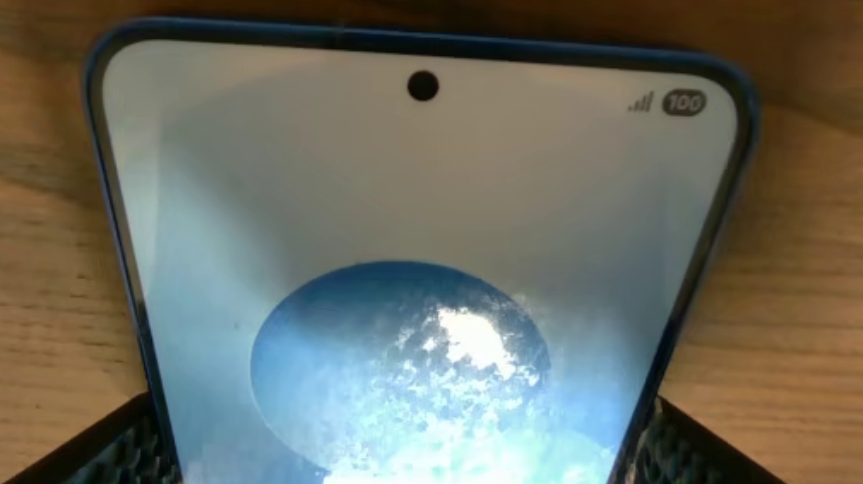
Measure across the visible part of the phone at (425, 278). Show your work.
True size ≈ 7.8 cm
Opposite edges: (127, 278), (699, 278)
Size in pixels = 699 - 127 = 572 px
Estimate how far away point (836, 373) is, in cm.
9.4
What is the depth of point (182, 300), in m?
0.075
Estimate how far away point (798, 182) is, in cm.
7.6
